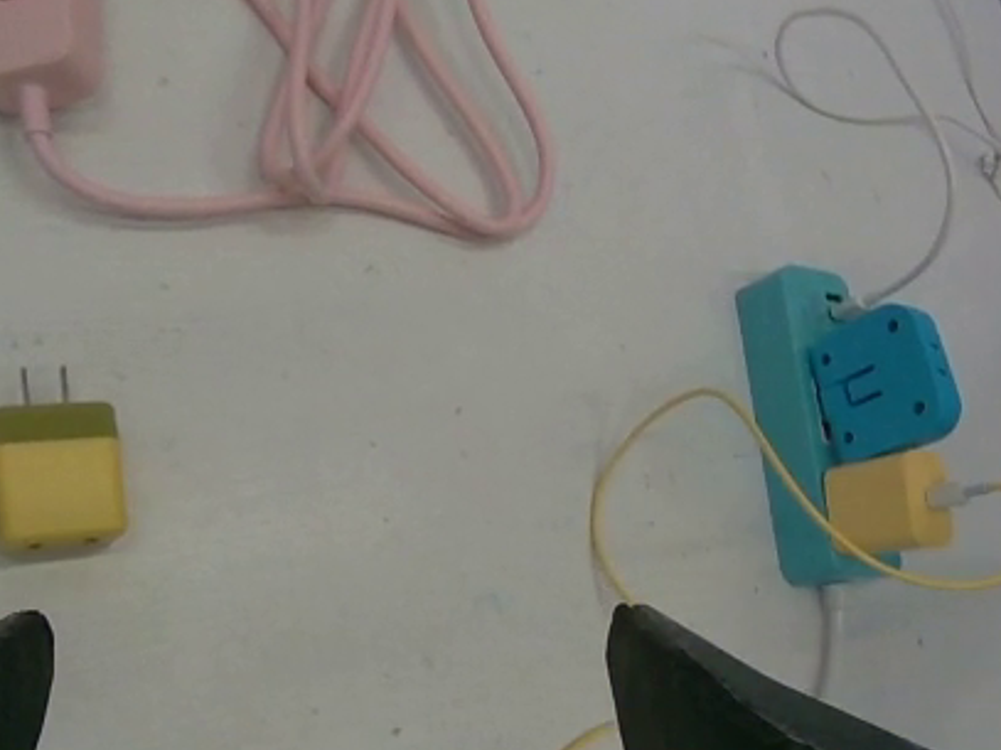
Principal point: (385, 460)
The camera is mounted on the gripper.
Operator: Write the position of the yellow plug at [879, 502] relative to the camera as x, y, z, in centimeters, using the axes x right, y down, z forward.
Robot: (21.6, 1.9, 41.6)
